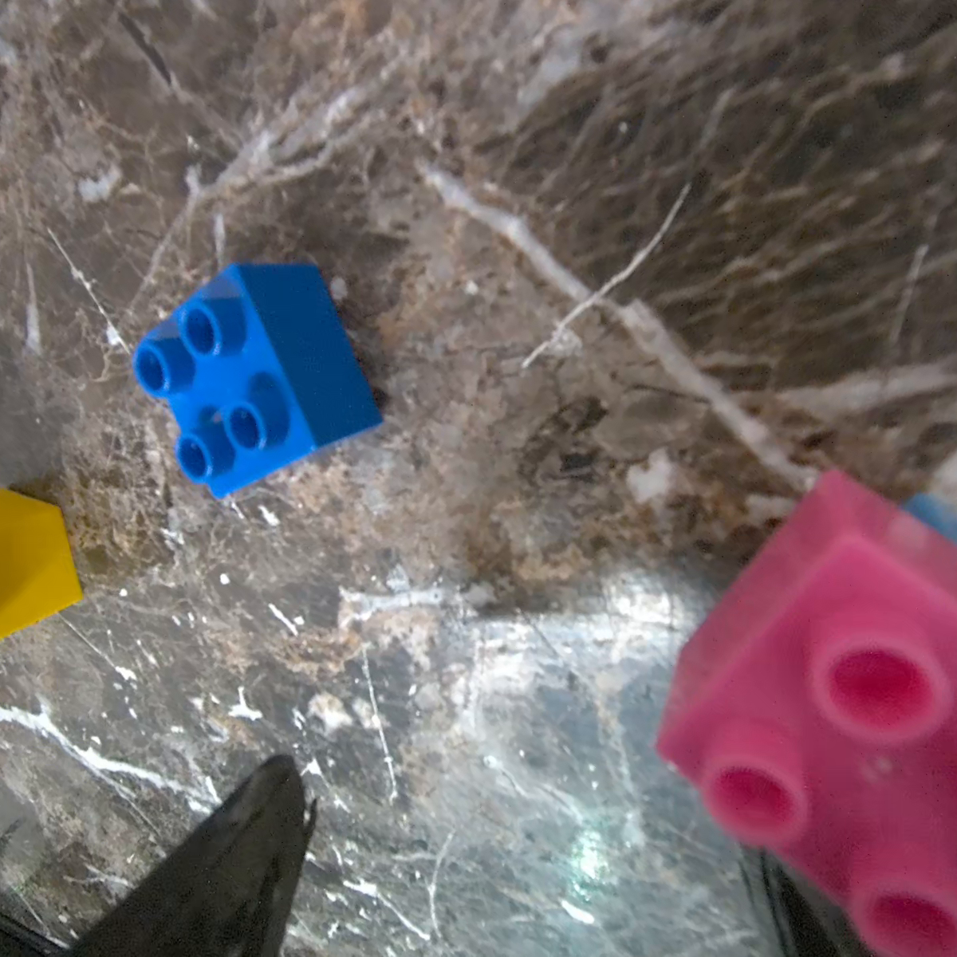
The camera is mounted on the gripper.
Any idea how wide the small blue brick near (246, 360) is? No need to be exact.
4 cm
